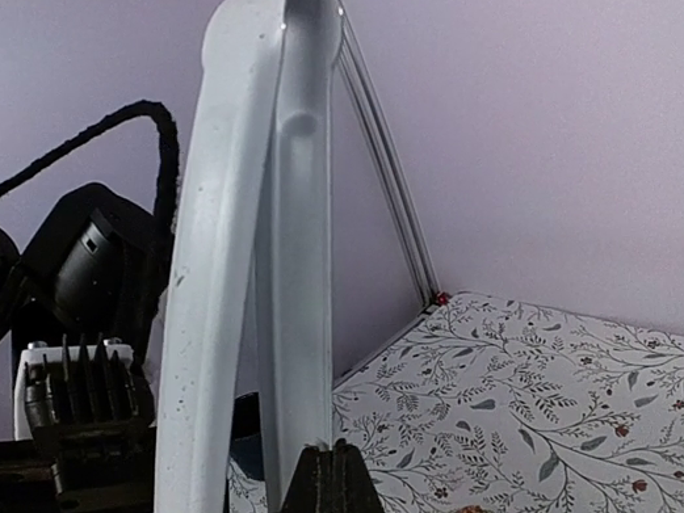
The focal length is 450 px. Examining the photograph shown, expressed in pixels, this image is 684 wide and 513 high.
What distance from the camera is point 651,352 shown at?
0.458 meters

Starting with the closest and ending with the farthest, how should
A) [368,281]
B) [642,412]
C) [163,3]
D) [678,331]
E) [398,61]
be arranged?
[642,412]
[678,331]
[163,3]
[398,61]
[368,281]

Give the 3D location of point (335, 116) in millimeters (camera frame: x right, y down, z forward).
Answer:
(-10, -227, 700)

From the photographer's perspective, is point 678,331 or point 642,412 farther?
point 678,331

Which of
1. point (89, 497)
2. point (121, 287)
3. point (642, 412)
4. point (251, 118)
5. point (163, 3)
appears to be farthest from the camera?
point (163, 3)

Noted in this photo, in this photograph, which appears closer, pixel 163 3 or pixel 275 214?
pixel 275 214

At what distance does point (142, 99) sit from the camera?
1.695 ft

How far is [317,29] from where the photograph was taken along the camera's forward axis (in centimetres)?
7.9

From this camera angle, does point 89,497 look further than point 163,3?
No

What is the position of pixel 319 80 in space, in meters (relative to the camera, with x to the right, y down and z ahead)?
(-0.004, -0.034, 0.082)

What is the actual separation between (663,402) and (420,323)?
0.454 meters

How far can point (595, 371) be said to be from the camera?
478 millimetres

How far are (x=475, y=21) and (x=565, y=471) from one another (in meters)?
0.530

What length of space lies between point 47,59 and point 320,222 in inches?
21.95

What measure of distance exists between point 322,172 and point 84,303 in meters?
0.160

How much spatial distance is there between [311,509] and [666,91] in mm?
498

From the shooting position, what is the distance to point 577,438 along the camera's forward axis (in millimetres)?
406

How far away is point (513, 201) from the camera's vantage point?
1.960ft

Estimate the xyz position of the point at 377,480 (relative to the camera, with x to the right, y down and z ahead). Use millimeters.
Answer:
(41, 254, 463)

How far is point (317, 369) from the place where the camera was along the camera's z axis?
88 millimetres

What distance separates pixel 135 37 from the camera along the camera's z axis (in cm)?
49.8

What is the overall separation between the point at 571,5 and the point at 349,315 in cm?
56.2

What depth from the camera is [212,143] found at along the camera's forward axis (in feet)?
0.243
